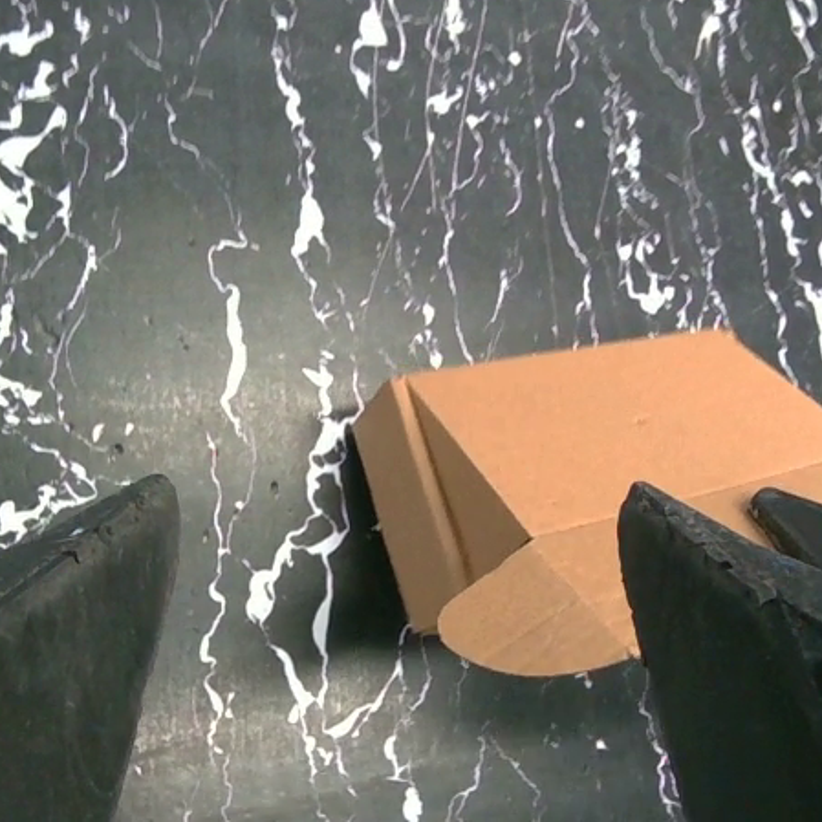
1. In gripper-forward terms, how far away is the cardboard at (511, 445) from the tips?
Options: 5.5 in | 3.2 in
3.2 in
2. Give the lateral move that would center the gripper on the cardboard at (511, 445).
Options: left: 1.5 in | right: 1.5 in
right: 1.5 in
